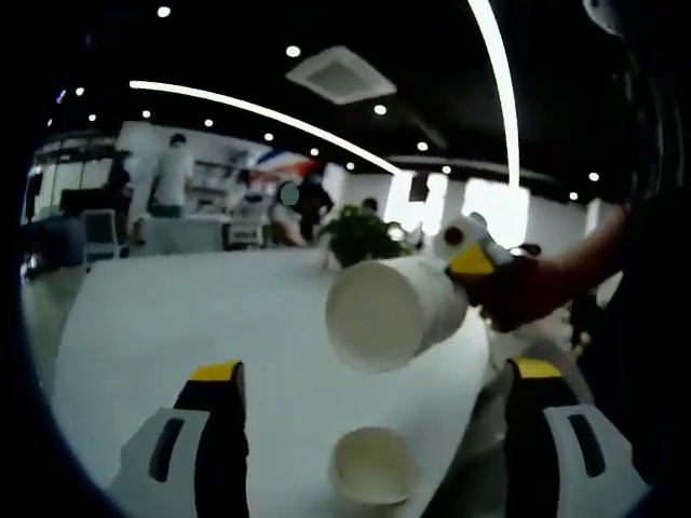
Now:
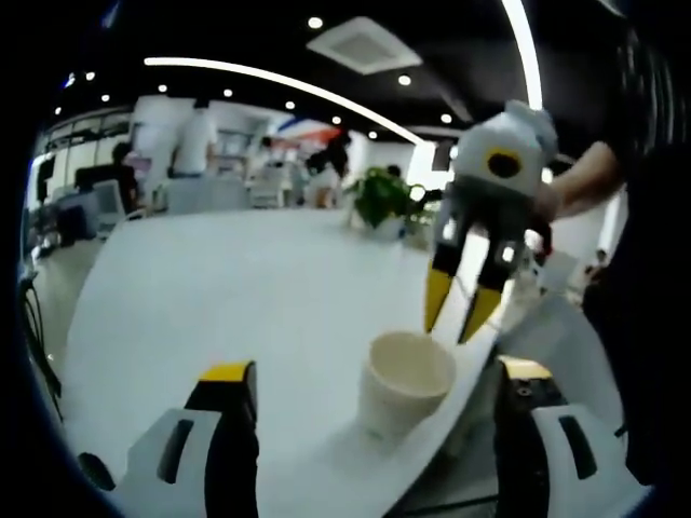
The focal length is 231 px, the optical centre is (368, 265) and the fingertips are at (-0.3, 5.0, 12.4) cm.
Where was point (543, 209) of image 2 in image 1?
[537, 279]
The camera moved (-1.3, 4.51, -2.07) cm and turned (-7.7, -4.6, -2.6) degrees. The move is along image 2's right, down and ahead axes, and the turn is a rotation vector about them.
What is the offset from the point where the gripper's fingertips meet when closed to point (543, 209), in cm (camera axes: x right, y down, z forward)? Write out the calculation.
Same point in image 1: (537, 279)
Lens distortion: too large to triangulate
Depth ≈ 19.5 cm
Right of the camera ≈ 19.3 cm
Down from the camera ≈ -6.2 cm
From the fingertips = (right, down, depth) - fingertips = (19.3, -6.2, 19.5) - (-0.3, 5.0, 12.4) = (19.6, -11.2, 7.1) cm
If I closed now, would that point be between the fingertips? no
